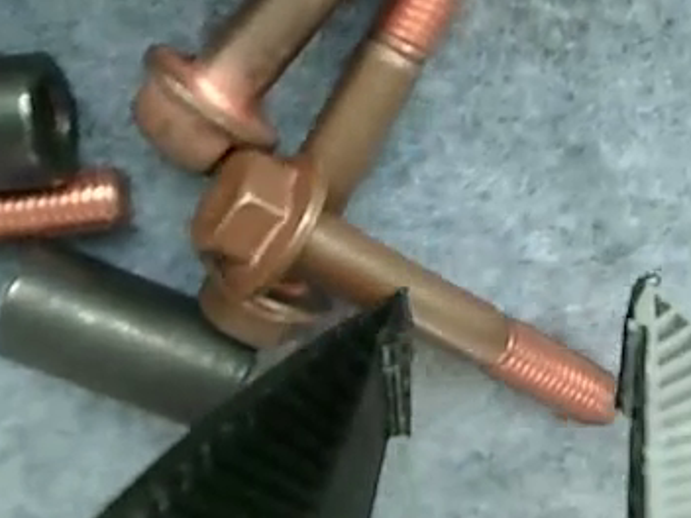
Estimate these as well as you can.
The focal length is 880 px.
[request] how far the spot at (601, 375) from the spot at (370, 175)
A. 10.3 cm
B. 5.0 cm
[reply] B
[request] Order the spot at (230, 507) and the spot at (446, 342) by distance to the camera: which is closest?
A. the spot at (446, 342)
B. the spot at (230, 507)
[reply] B
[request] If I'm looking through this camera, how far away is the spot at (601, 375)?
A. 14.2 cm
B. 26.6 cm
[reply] A
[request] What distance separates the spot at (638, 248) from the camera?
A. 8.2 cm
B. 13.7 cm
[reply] B
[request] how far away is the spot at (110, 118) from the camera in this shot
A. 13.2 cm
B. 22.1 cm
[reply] A
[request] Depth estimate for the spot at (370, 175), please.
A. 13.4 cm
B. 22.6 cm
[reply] A
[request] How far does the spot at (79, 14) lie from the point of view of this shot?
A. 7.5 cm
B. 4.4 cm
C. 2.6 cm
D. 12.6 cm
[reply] D
